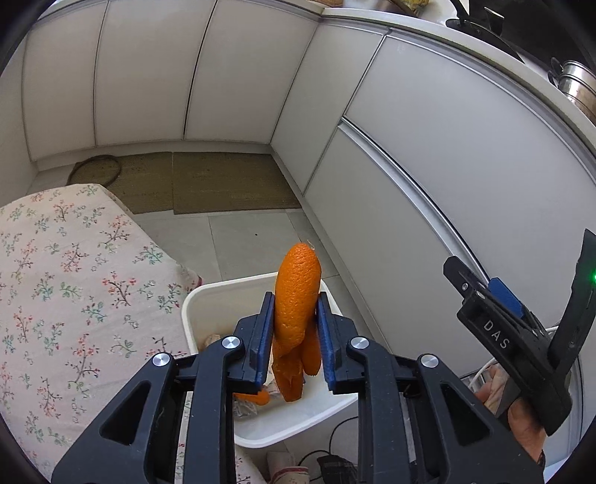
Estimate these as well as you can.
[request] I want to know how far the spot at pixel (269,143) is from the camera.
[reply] Maybe 39.6 inches.
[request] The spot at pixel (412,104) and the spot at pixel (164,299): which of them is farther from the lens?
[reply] The spot at pixel (412,104) sits farther back.
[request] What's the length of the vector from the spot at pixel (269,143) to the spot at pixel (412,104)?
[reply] It's about 29.2 inches.
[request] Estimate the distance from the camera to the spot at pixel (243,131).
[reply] Looks like 35.3 inches.
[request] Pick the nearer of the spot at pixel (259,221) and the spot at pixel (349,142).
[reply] Should be the spot at pixel (349,142).
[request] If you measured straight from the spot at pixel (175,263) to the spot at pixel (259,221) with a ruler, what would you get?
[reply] I'd say 19.3 inches.
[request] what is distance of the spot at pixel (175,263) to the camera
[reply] Roughly 12.1 inches from the viewpoint.
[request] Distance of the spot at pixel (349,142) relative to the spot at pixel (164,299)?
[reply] About 22.7 inches, straight-line.
